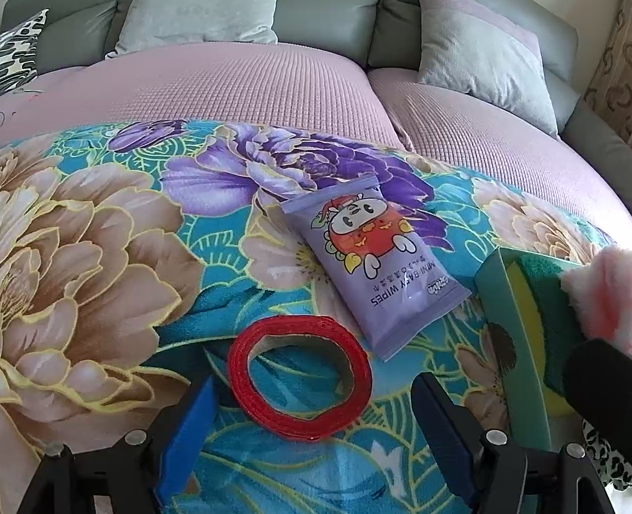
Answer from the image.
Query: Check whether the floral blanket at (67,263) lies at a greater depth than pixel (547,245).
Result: no
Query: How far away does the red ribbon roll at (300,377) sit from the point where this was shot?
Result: The camera is 12.3 cm from the red ribbon roll at (300,377).
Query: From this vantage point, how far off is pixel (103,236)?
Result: 15.3 cm, roughly.
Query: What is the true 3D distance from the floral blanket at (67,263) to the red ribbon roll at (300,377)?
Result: Close to 14.9 cm.
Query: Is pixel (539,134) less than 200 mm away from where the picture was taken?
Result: no
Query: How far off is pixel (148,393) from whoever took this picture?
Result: The depth is 10.3 cm.
